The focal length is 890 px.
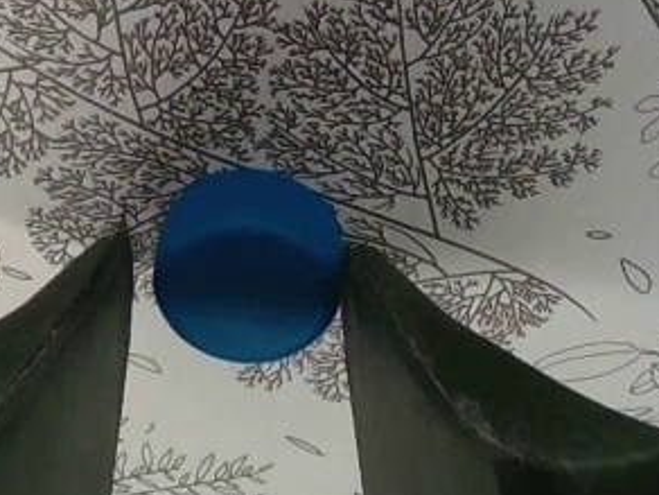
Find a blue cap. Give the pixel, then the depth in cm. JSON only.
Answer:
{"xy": [244, 265], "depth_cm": 13.7}

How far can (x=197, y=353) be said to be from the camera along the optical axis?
0.543 feet

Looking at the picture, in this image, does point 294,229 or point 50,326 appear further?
point 294,229

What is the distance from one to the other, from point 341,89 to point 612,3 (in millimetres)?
41

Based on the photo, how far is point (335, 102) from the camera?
13.6 cm

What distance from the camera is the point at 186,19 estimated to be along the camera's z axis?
0.417 feet

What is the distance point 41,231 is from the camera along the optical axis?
14.9 cm

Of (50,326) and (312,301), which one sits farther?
(312,301)

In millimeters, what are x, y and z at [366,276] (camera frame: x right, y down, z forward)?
(5, 4, 127)

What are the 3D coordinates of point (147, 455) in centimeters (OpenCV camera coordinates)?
(-3.7, 4.1, 18.1)

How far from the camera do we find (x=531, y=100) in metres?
0.137

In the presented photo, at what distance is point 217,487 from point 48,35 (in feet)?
0.332

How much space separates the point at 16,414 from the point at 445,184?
3.37 inches

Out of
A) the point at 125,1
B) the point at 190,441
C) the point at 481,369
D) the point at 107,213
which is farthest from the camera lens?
the point at 190,441

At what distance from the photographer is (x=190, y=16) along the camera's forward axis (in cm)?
12.7

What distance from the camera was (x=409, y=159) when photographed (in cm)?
14.2

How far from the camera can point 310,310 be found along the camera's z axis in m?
0.142
